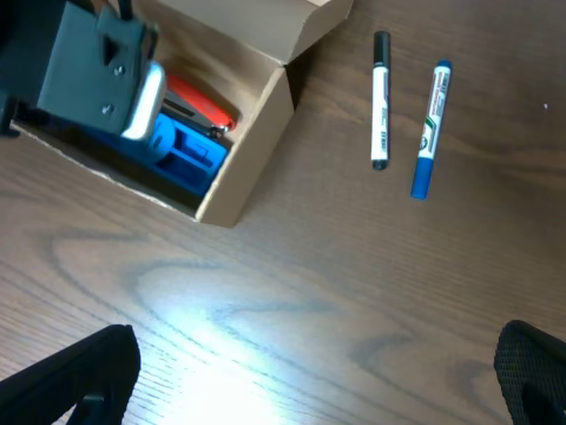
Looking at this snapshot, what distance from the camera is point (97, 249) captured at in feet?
1.298

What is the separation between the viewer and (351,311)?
1.185ft

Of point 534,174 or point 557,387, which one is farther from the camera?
point 534,174

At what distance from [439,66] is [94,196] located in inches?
14.47

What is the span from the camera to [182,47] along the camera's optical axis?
1.202 ft

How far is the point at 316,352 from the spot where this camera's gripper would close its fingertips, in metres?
0.285

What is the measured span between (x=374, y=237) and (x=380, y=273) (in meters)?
0.034

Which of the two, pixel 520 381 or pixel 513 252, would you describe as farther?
pixel 513 252

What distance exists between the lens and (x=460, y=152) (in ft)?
1.193

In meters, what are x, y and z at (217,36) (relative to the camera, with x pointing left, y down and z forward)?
(0.051, -0.138, 0.302)

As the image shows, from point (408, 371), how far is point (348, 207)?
0.164m

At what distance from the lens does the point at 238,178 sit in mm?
322

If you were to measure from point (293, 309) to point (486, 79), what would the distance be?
0.299 m

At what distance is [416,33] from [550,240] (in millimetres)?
243

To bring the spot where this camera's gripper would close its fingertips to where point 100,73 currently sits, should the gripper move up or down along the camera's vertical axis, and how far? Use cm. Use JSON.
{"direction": "up", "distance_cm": 10.5}

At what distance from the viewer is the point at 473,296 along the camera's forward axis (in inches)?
13.75

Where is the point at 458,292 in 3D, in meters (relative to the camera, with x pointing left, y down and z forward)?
(-0.167, 0.076, 0.352)

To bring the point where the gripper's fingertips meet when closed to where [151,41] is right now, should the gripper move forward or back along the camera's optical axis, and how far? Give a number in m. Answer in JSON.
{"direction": "forward", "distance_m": 0.108}

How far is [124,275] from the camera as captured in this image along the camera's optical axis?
1.279 ft

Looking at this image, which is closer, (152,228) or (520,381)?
(520,381)

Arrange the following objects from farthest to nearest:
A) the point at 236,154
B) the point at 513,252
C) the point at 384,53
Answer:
the point at 384,53
the point at 513,252
the point at 236,154

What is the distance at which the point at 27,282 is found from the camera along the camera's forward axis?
0.400 metres

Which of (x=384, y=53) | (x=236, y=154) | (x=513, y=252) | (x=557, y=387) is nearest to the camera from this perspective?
(x=557, y=387)

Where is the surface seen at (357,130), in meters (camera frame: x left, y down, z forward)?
(-0.075, -0.082, 0.377)

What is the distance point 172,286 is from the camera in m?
0.383

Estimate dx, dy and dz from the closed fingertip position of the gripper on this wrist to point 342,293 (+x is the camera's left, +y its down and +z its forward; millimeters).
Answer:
(-50, 43, 269)

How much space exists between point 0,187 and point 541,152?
548 millimetres
